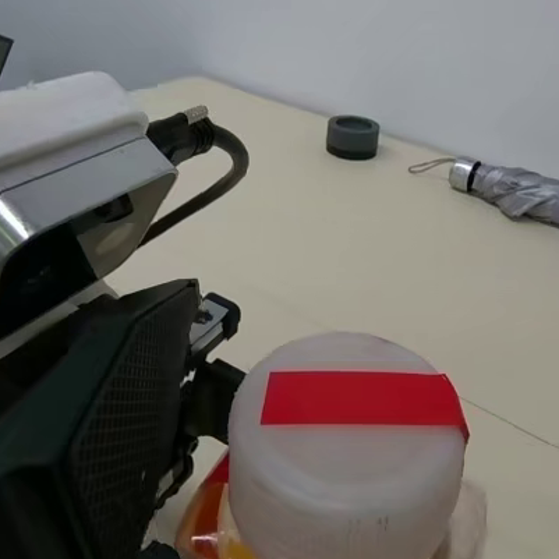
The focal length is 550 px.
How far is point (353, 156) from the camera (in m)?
0.677
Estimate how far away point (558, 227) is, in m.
0.569
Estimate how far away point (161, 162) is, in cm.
12.4
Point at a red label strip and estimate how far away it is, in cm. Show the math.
Position in the image: (300, 397)
Endpoints: (267, 393), (462, 408)
Size in pixels = √((462 - 267)² + (408 - 393)²) = 196 px
True size ≈ 4.0 cm
Distance from the camera = focal length · true size / size in pixels = 550 · 4.0 / 196 = 11.2 cm
